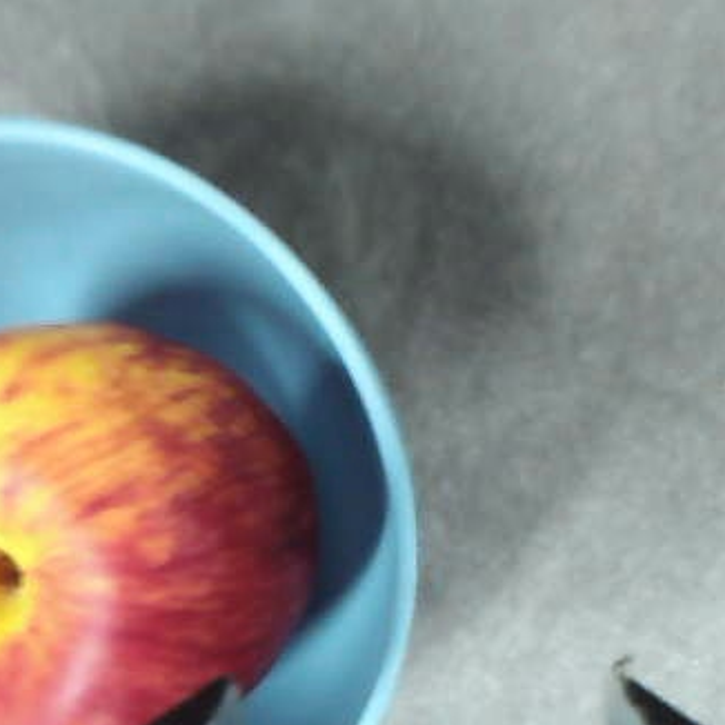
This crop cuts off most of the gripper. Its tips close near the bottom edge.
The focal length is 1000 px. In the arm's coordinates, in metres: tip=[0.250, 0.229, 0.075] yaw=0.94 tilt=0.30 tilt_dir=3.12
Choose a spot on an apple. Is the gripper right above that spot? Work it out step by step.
Apple: at (61, 545)
Going straight down, the gripper lands at: (486, 597)
Gap right in the picture ~ -0.051 m
Gap up in the picture ~ 0.020 m
Picture right, in the arm's axes = (cos(yaw), sin(yaw)) = (cos(0.94), sin(0.94)) = (0.590, 0.808)
Picture up, in the arm's axes = (-sin(yaw), cos(yaw)) = (-0.808, 0.590)
Move = gap right * picture right + gap up * picture up = -0.051 * (0.590, 0.808) + 0.020 * (-0.808, 0.590) = (-0.046, -0.029) m
Goal = tip + move = (0.250, 0.229) + (-0.046, -0.029) = (0.204, 0.200) m
Distance to move = sqrt((-0.046)**2 + (-0.029)**2) = 0.054 m
Lined up (within 0.02 m)? 0.054 >= 0.02, so no
